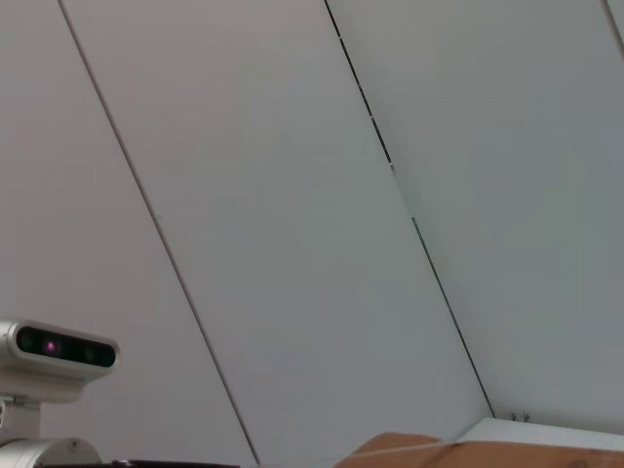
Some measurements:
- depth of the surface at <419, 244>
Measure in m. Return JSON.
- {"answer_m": 0.995}
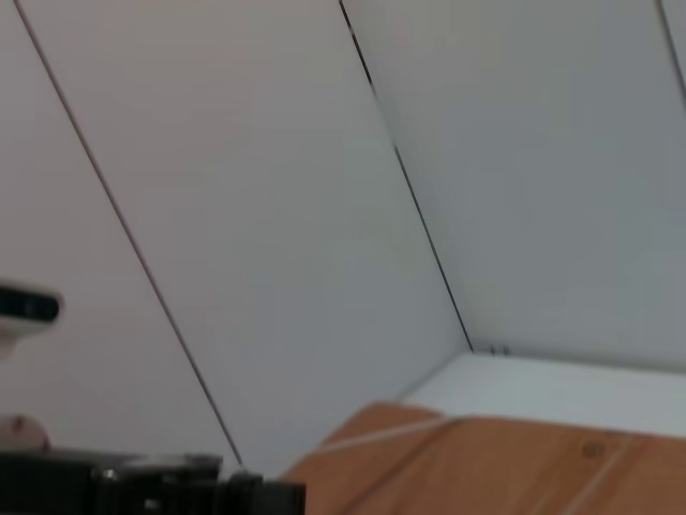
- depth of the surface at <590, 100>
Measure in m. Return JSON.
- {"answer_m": 0.702}
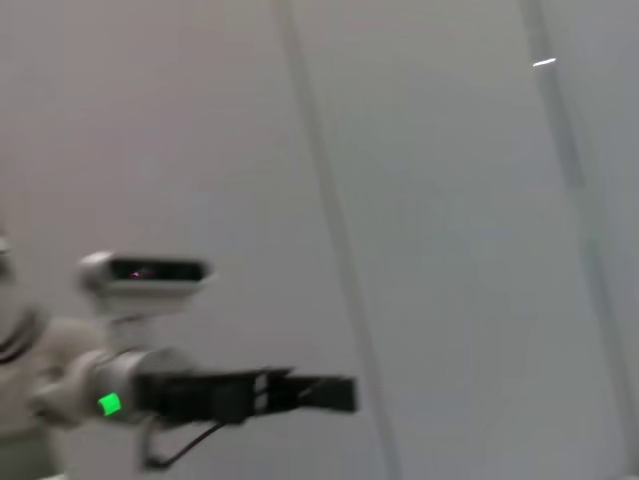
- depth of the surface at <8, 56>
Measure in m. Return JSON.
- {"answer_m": 0.710}
